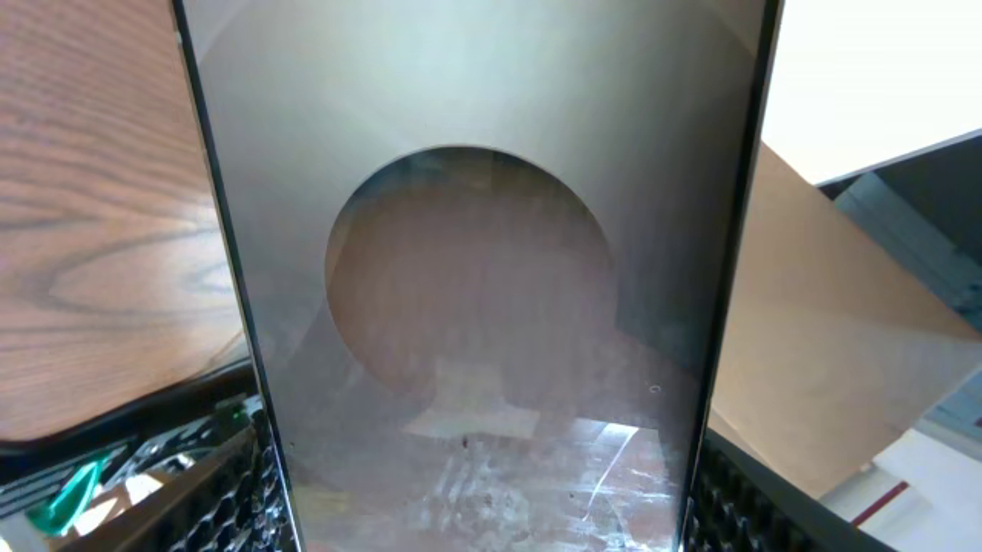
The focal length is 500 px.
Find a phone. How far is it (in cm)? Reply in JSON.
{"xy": [482, 152], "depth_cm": 6.9}
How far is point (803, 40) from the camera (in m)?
0.647
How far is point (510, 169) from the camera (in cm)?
7.0
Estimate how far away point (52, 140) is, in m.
0.181
